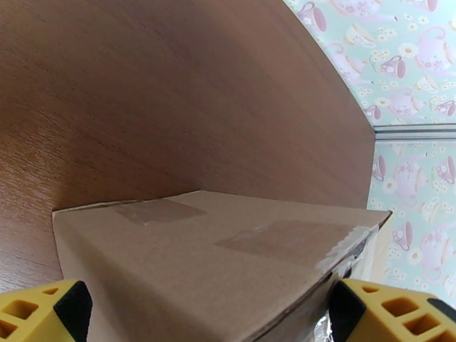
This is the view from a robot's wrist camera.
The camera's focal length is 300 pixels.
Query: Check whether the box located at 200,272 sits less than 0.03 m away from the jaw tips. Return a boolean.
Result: True
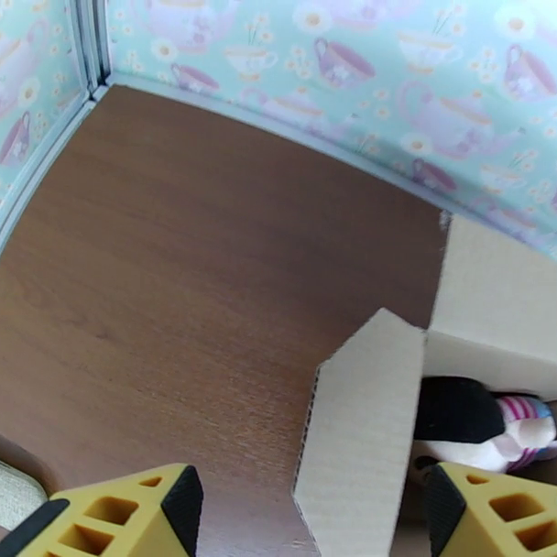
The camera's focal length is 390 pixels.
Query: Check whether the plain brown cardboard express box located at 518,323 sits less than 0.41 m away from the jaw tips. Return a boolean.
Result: True
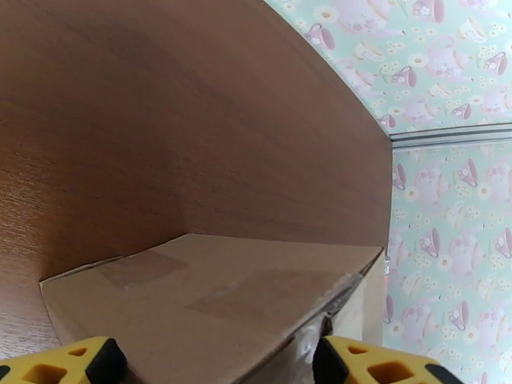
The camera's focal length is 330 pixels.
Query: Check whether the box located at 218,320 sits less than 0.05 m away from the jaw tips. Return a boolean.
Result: True
